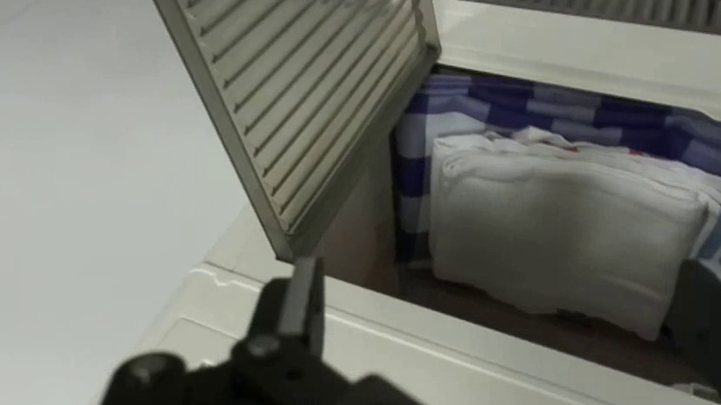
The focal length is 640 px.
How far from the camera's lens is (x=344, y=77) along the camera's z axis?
13.71 inches

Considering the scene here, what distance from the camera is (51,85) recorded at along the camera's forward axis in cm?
93.0

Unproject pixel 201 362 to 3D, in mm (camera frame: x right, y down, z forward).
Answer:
(-68, 69, 275)

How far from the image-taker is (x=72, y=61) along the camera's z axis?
3.183 ft

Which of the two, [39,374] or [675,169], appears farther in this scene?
[39,374]

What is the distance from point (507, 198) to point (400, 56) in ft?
0.436

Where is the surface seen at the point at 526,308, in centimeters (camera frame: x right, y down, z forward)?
(13.8, 8.9, 52.8)

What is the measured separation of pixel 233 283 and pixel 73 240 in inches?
19.25

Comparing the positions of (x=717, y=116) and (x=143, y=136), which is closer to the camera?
(x=717, y=116)

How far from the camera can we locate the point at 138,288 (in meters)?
0.664

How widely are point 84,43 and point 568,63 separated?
2.725 feet

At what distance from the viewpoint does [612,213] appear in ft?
1.430

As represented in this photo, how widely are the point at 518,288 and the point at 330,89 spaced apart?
0.855 feet

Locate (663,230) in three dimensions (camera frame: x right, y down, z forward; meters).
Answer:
(0.205, 0.019, 0.427)

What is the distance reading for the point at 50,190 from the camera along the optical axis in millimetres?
776

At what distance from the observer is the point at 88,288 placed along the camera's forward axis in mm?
669

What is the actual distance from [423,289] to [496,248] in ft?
0.317

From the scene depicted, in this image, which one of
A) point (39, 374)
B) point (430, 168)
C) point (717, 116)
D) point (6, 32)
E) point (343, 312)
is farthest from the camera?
point (6, 32)

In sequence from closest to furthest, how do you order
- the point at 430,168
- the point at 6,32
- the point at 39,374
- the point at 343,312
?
the point at 343,312 → the point at 430,168 → the point at 39,374 → the point at 6,32

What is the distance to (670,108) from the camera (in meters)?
0.383

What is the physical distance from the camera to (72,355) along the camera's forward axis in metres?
0.615

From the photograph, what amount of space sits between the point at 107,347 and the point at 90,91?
440 millimetres

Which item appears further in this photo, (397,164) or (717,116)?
(397,164)
